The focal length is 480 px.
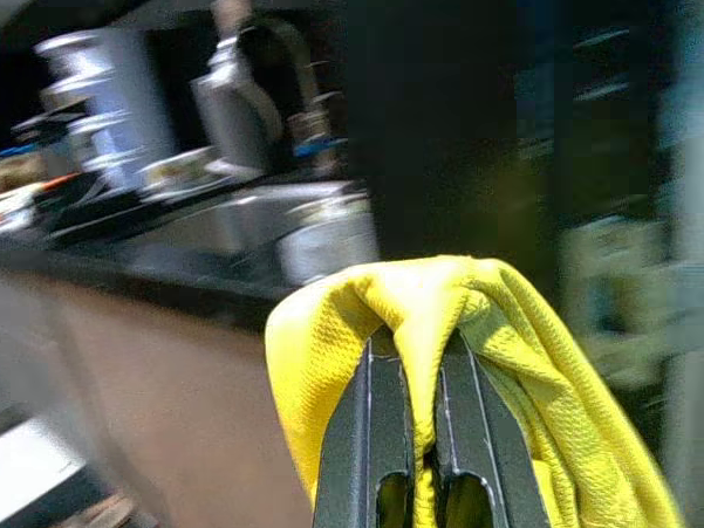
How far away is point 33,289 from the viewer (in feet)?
3.159

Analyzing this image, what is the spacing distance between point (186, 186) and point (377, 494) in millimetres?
1069

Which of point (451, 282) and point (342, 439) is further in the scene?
point (451, 282)

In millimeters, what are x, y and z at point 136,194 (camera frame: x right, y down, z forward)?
(-417, -134, 927)

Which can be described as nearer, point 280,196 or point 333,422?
point 333,422

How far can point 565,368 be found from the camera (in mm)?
108

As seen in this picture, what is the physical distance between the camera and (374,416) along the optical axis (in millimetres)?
76

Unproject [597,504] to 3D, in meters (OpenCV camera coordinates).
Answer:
(0.054, 0.053, 0.104)

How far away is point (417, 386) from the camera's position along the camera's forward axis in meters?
0.079

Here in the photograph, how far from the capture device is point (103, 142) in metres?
1.146

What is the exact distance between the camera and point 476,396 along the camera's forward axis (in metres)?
0.078

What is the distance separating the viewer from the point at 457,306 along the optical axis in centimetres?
9.2

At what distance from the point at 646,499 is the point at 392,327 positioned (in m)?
0.073

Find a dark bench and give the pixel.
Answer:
[149, 275]

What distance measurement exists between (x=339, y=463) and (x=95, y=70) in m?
1.215

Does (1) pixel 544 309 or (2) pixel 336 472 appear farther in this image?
(1) pixel 544 309

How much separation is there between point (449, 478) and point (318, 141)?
2.965ft

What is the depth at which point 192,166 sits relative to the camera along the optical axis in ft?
3.471
